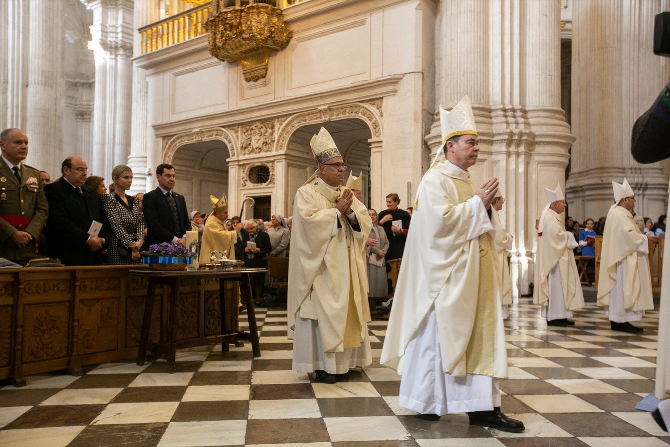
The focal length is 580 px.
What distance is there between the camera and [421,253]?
3301 millimetres

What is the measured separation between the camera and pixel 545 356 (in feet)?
16.9

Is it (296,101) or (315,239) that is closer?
(315,239)

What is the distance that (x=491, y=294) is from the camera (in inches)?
126

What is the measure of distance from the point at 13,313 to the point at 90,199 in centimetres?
134

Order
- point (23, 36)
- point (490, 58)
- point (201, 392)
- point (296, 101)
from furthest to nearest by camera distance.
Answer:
point (23, 36)
point (296, 101)
point (490, 58)
point (201, 392)

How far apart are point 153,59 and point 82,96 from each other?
54.5 feet

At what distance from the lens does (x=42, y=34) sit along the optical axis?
15594mm

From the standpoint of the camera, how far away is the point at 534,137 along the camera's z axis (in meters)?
10.5

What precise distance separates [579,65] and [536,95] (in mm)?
5314

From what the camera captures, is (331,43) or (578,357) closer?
(578,357)

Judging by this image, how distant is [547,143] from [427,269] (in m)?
8.34

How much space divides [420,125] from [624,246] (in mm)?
4826

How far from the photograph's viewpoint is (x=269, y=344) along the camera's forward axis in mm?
5727

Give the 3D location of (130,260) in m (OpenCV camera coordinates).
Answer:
(-1.87, 0.34, 5.27)

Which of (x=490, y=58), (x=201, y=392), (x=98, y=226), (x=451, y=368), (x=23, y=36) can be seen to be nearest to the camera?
(x=451, y=368)

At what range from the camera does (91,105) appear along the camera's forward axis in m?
30.0

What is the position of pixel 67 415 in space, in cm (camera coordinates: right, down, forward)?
(-149, 107, 323)

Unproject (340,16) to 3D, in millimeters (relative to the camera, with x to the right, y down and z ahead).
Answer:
(109, -4320, 12078)

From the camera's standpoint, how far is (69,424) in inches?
121

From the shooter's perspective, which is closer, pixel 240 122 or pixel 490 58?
pixel 490 58

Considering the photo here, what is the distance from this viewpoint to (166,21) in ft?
50.3

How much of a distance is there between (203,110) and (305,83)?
11.1 feet
